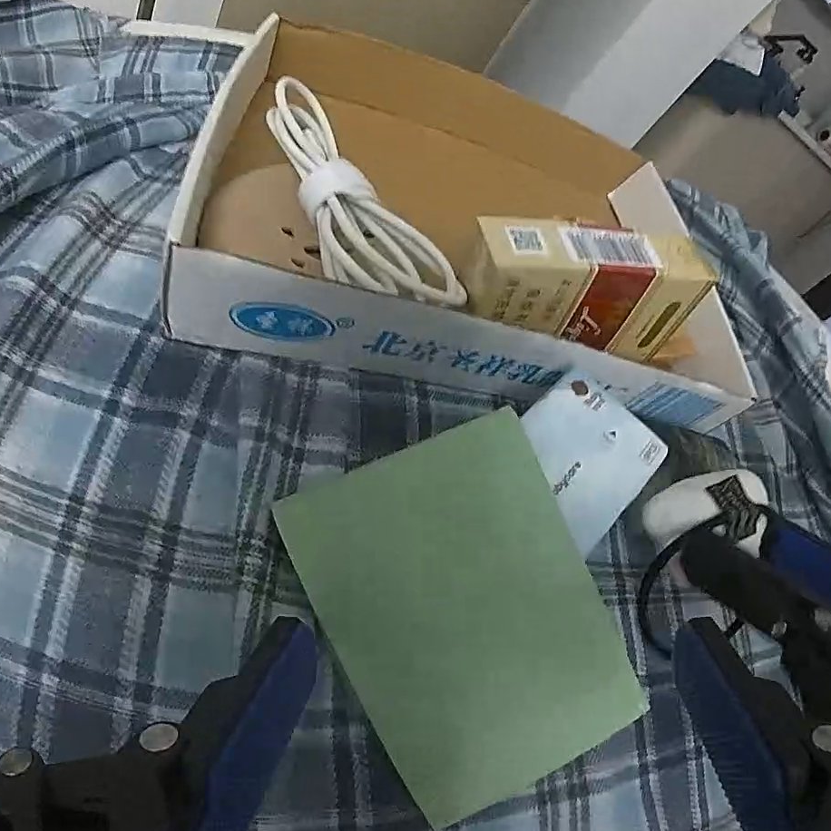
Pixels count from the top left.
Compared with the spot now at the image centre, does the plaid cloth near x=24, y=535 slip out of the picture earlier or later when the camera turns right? Earlier.
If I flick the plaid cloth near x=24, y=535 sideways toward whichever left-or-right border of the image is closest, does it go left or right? Left.
